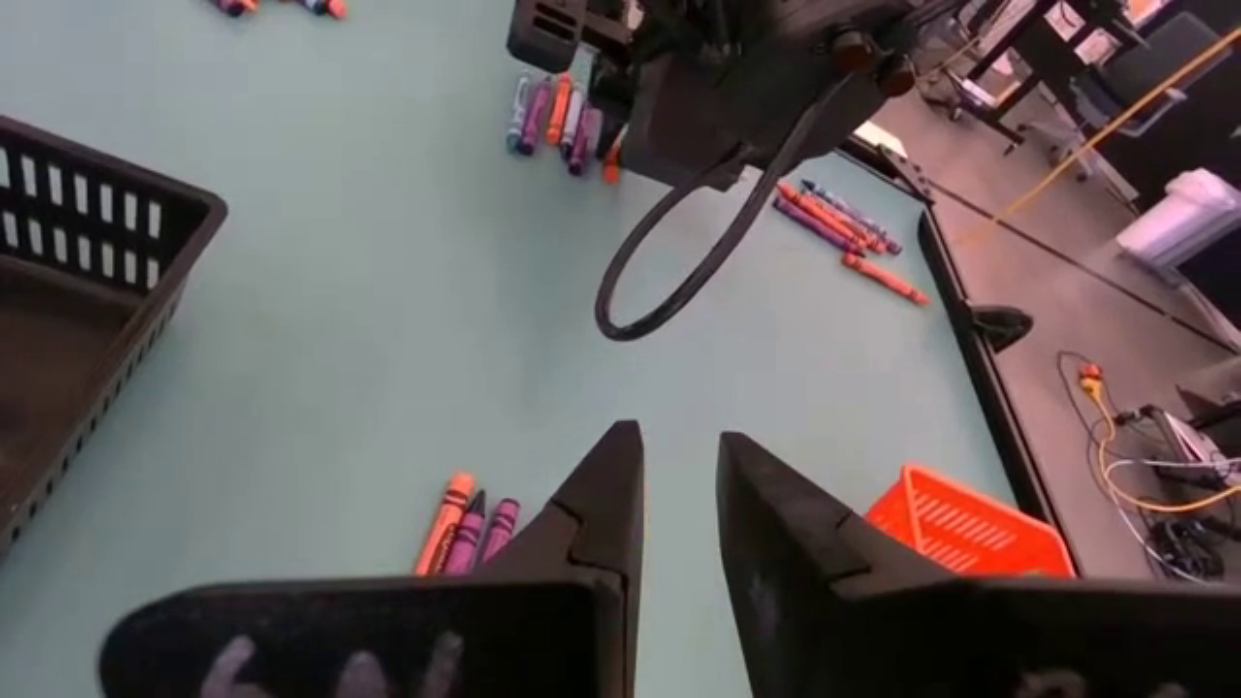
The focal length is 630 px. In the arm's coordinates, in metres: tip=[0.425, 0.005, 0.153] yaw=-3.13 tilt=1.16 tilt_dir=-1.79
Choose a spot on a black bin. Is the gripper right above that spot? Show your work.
Black bin: at (109, 225)
Going straight down, the gripper lands at: (449, 683)
Offset right in the image ~ -0.150 m
Offset up in the image ~ 0.111 m
Image right, in the arm's axes = (cos(yaw), sin(yaw)) = (cos(-3.13), sin(-3.13)) = (-1.000, -0.012)
Image up, in the arm's axes = (-sin(yaw), cos(yaw)) = (0.012, -1.000)
Move = offset right * image right + offset up * image up = -0.150 * (-1.000, -0.012) + 0.111 * (0.012, -1.000) = (0.151, -0.109) m
New position = tip + move = (0.425, 0.005) + (0.151, -0.109) = (0.576, -0.104) m
Length of the move = sqrt(0.151**2 + (-0.109)**2) = 0.186 m
Lined up (within 0.02 m)? 0.186 >= 0.02, so no
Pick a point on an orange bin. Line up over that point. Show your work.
Orange bin: at (951, 522)
Going straight down, the gripper lands at: (449, 683)
Offset right in the image ~ 0.233 m
Offset up in the image ~ 0.095 m
Image right, in the arm's axes = (cos(yaw), sin(yaw)) = (cos(-3.13), sin(-3.13)) = (-1.000, -0.012)
Image up, in the arm's axes = (-sin(yaw), cos(yaw)) = (0.012, -1.000)
Move = offset right * image right + offset up * image up = 0.233 * (-1.000, -0.012) + 0.095 * (0.012, -1.000) = (-0.232, -0.098) m
New position = tip + move = (0.425, 0.005) + (-0.232, -0.098) = (0.193, -0.093) m
Length of the move = sqrt((-0.232)**2 + (-0.098)**2) = 0.252 m
Lined up to begin with (within 0.02 m)? 0.252 >= 0.02, so no
